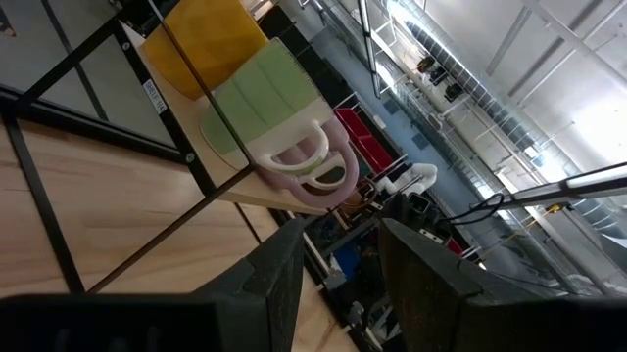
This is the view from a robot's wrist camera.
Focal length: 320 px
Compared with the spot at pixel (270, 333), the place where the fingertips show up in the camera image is higher.
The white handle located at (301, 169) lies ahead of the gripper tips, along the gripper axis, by 16.1 cm.
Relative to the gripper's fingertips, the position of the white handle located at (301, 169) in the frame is higher.
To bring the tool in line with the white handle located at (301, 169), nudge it left.
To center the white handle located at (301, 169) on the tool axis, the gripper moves 2.3 cm to the left and 2.9 cm down.
